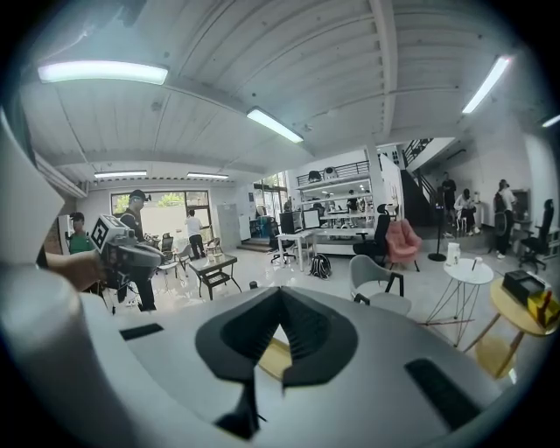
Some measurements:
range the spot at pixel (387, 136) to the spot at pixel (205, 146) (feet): 13.2
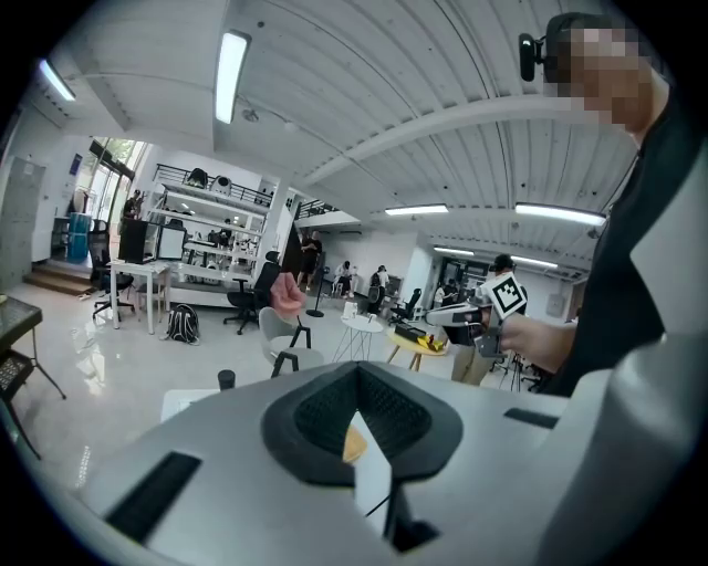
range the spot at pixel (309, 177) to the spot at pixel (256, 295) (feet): 8.0
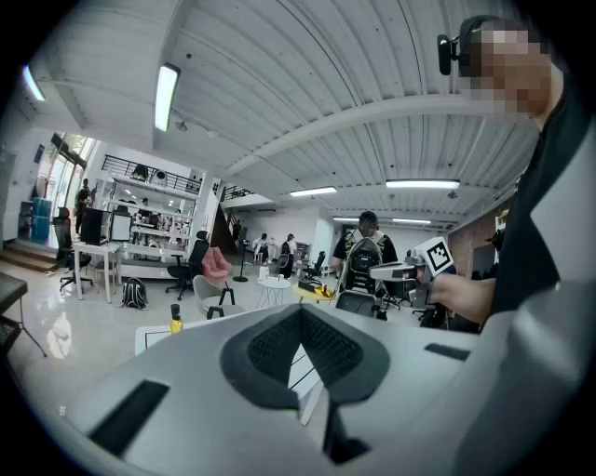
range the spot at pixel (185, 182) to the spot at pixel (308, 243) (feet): 25.8
